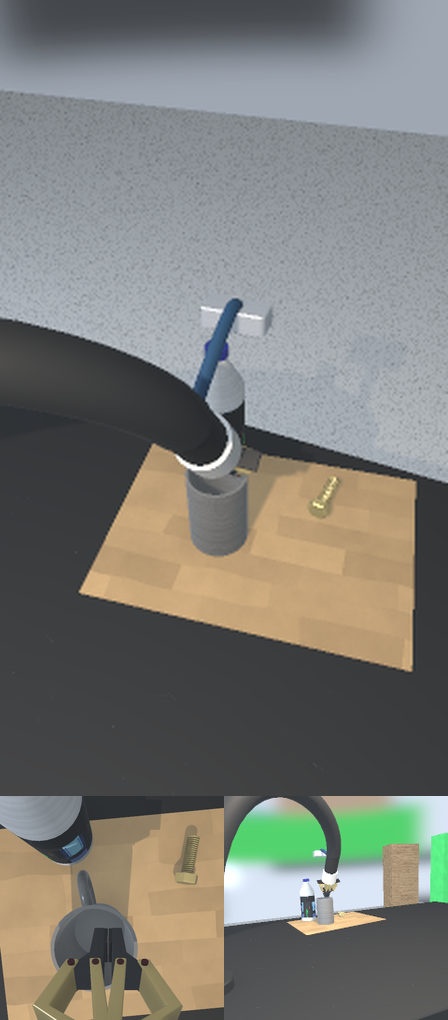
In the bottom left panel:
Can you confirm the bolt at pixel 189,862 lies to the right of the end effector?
Yes.

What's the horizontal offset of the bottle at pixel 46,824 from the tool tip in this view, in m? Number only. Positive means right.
-0.041

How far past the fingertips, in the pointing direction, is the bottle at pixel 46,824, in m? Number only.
0.028

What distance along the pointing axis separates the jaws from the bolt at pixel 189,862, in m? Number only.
0.126

